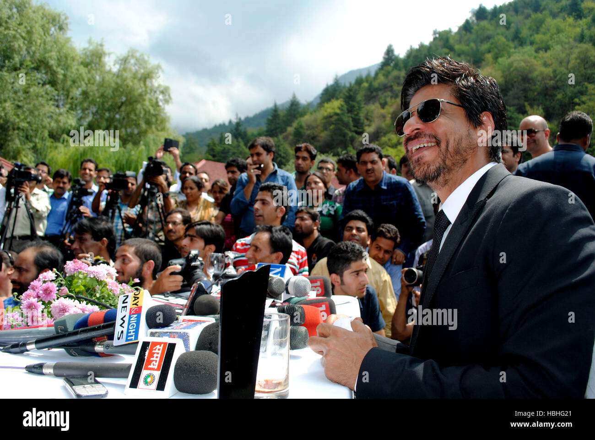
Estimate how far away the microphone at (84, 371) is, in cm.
130.6
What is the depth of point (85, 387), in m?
1.188
